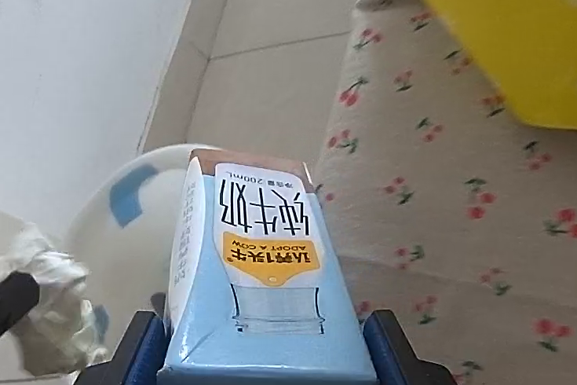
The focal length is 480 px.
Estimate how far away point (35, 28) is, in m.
0.533
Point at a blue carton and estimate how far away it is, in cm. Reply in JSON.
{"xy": [268, 372], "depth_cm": 9.4}
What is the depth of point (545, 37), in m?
0.155
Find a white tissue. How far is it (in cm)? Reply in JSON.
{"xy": [59, 350], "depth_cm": 19.8}
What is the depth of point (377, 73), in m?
0.244
